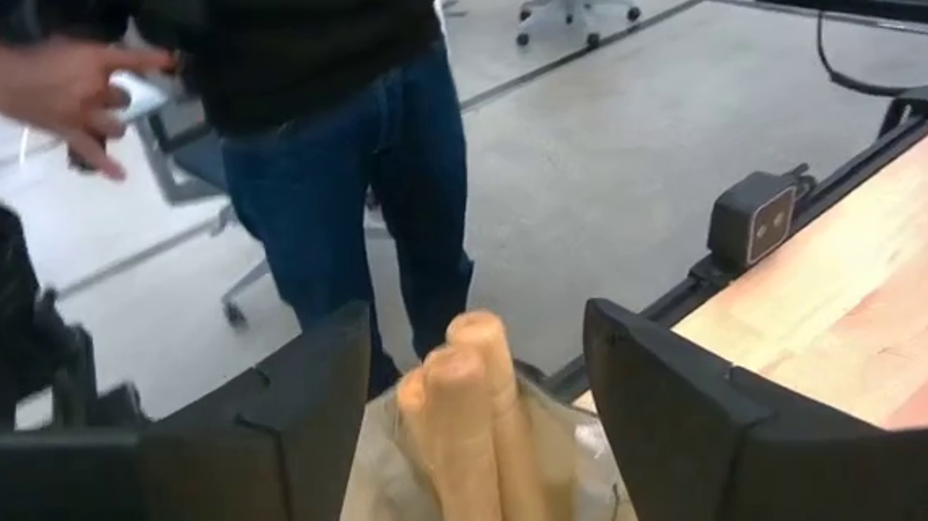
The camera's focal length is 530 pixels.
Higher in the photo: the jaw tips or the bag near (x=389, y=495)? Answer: the jaw tips
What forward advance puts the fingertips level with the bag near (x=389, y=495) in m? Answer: approx. 0.021 metres
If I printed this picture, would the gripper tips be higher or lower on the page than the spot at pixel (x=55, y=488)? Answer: higher
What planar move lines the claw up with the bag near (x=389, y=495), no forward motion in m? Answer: left by 0.022 metres, down by 0.071 metres
